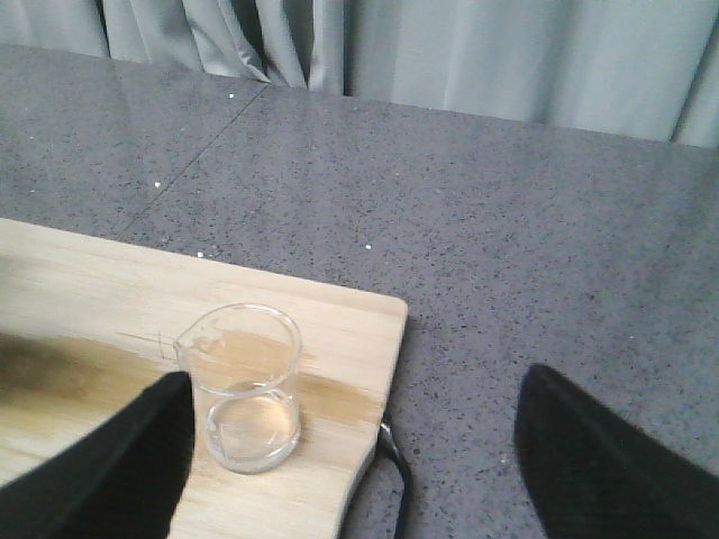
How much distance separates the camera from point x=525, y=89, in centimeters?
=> I'd estimate 56.8 centimeters.
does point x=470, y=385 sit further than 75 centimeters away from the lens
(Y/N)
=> N.
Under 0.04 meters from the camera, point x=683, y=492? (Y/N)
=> N.
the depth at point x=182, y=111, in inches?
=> 21.9 inches from the camera.
